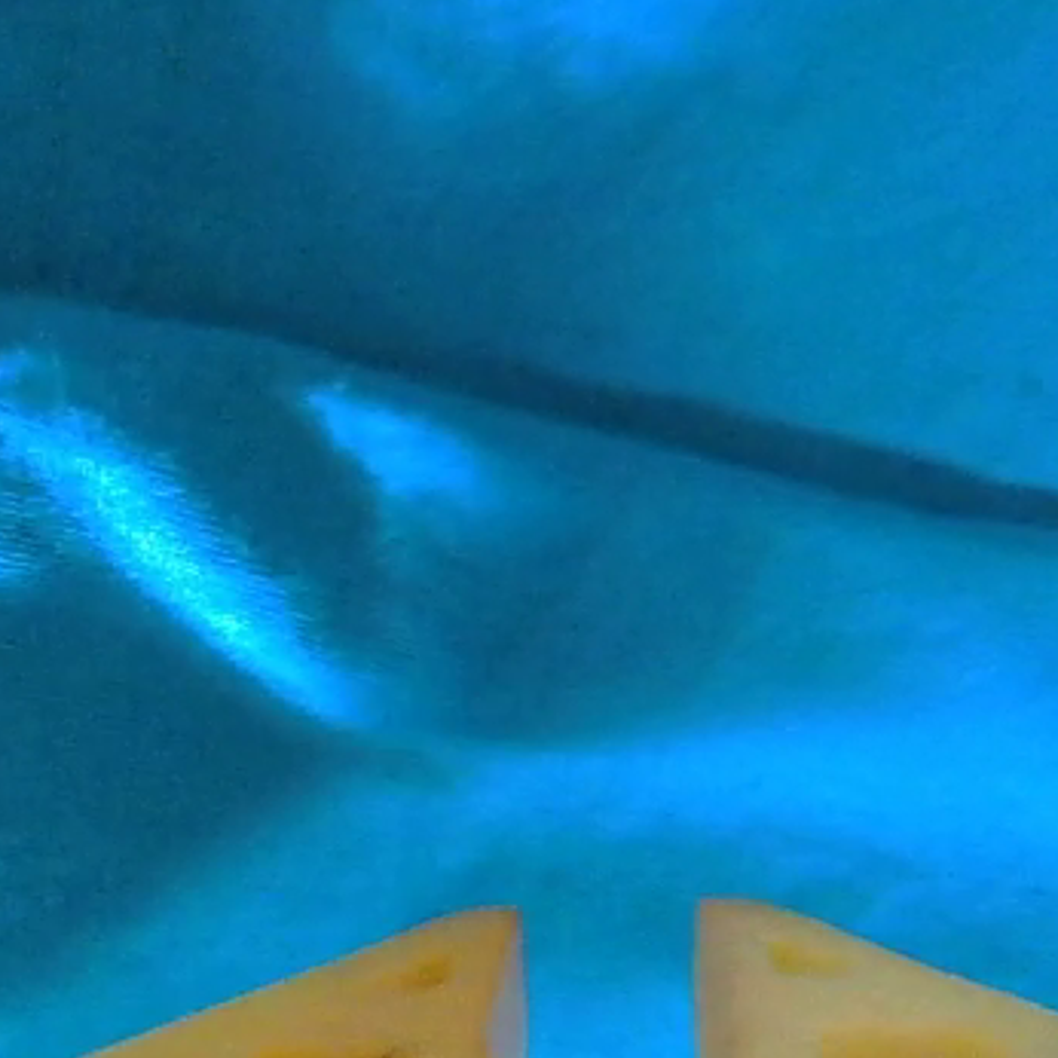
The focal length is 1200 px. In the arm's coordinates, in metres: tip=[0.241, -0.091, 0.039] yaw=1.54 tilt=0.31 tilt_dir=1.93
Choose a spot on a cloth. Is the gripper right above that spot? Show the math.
Cloth: pixel (622, 359)
Spot straight below the gripper: (534, 793)
Error right in the image ~ 0.010 m
Error up in the image ~ 0.043 m
Image right, in the arm's axes = (cos(yaw), sin(yaw)) = (cos(1.54), sin(1.54)) = (0.031, 1.000)
Image up, in the arm's axes = (-sin(yaw), cos(yaw)) = (-1.000, 0.031)
Move = error right * image right + error up * image up = 0.010 * (0.031, 1.000) + 0.043 * (-1.000, 0.031) = (-0.043, 0.011) m
Goal = tip + move = (0.241, -0.091) + (-0.043, 0.011) = (0.198, -0.080) m
Distance to move = sqrt((-0.043)**2 + 0.011**2) = 0.044 m
Lined up (within 0.02 m)? 0.044 >= 0.02, so no
